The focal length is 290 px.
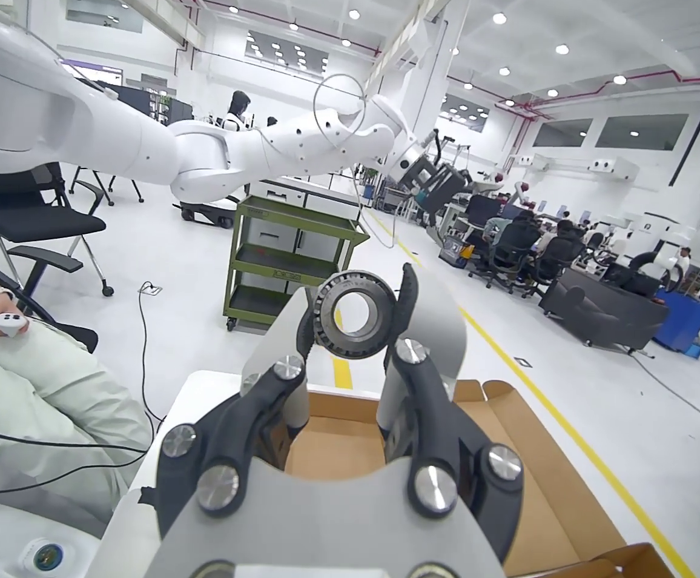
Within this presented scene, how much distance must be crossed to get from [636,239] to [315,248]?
3500 mm

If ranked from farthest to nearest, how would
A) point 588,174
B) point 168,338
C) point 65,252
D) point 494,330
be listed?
1. point 588,174
2. point 494,330
3. point 65,252
4. point 168,338

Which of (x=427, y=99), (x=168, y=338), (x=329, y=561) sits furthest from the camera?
(x=427, y=99)

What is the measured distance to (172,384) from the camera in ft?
4.188

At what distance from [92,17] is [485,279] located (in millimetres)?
8159

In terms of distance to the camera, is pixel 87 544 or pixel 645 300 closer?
pixel 87 544

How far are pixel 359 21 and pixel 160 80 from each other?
3.927 meters

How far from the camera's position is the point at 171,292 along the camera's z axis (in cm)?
190.1

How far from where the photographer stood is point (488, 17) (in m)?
3.916

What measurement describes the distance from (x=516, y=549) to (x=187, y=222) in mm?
3591

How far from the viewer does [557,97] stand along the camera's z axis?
17.475 feet

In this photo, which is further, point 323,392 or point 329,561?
point 323,392

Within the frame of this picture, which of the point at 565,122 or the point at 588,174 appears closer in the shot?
the point at 588,174

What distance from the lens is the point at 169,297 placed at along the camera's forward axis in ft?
6.032

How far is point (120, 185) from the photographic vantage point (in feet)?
11.728

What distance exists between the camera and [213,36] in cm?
519.5

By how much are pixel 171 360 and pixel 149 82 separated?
645.9 cm

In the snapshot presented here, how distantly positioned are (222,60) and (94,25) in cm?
236.5

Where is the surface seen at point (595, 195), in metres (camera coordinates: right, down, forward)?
(4.043, -1.535, 4.664)

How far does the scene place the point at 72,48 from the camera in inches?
182.28

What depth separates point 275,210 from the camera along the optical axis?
1599 millimetres

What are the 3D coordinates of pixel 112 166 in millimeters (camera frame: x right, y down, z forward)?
(-300, -154, 341)

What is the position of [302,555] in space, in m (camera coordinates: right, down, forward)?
(-0.008, 0.047, 0.049)
